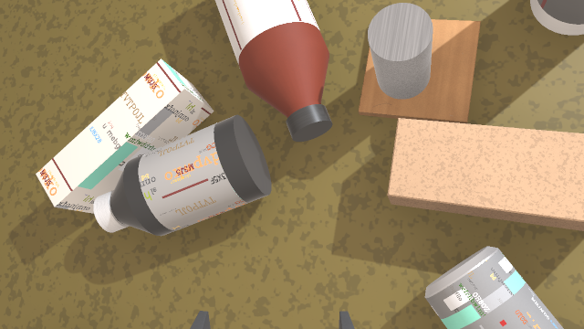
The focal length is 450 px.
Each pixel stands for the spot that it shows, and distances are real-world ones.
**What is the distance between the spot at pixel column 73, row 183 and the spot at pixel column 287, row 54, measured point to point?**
19 cm

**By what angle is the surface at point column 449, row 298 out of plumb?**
55°

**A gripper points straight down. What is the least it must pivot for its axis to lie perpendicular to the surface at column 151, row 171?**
11°

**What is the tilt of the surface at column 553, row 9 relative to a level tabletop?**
90°

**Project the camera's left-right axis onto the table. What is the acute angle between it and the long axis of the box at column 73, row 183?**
39°

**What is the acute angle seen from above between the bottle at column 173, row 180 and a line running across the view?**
18°

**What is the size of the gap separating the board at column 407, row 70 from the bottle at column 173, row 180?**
8 cm

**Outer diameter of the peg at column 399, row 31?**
4 cm

